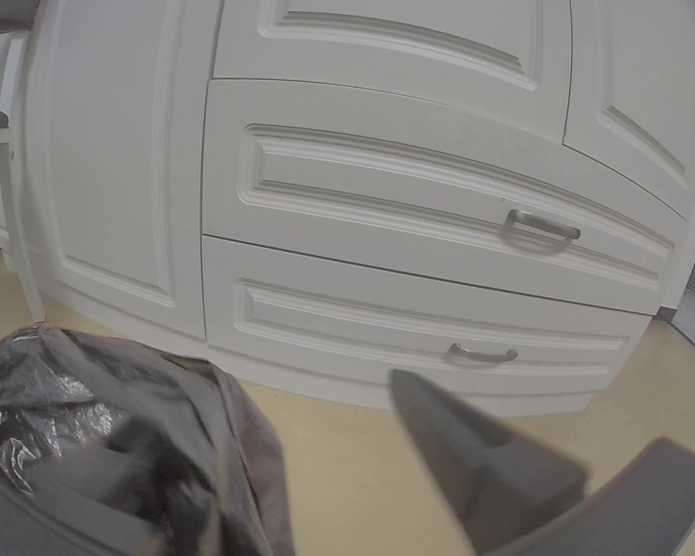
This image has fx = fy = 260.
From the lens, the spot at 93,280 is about 13 in away.
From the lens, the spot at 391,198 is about 10 in away.
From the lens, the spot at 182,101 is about 8 in away.
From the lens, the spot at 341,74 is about 8 in away.
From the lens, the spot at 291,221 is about 11 in away.
